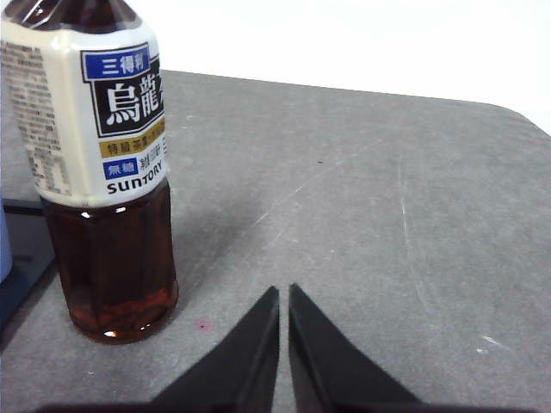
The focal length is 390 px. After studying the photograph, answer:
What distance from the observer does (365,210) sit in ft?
1.238

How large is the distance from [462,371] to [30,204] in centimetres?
34.4

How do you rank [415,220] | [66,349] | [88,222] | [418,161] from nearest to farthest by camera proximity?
[88,222] < [66,349] < [415,220] < [418,161]

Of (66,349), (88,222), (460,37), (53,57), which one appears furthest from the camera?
(460,37)

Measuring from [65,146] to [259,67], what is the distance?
0.552 metres

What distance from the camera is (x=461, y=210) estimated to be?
1.300ft

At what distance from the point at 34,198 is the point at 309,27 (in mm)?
479

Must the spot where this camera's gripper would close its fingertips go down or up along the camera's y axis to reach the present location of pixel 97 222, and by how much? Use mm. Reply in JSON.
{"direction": "up", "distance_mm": 22}

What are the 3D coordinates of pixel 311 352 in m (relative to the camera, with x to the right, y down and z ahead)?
(0.006, 0.031, 0.082)

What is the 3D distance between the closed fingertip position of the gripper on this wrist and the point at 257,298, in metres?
0.154

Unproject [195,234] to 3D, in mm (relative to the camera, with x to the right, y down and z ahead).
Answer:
(-72, 24, 319)

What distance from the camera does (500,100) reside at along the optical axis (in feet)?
2.229

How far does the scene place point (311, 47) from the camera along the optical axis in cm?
64.4

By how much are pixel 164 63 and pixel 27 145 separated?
21.81 inches

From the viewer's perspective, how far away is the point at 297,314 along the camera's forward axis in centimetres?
10.0

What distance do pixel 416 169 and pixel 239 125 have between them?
0.229 metres

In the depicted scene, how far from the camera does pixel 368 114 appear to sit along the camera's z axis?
602 mm

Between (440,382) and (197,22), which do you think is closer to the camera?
(440,382)

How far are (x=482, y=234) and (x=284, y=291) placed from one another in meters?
0.207

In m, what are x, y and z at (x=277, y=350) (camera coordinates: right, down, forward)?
(-0.001, 0.042, 0.112)

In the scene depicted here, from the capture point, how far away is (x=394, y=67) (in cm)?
65.7

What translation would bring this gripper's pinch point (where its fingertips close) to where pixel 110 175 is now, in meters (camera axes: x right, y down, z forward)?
(-0.076, -0.042, 0.047)

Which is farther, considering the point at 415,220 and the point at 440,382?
the point at 415,220

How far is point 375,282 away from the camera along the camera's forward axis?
0.973 ft

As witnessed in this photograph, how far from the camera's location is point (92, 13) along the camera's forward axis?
0.474 feet

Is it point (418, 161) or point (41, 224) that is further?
point (418, 161)

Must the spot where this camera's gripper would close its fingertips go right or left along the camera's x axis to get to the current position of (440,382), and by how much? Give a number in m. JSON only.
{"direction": "right", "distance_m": 0.093}
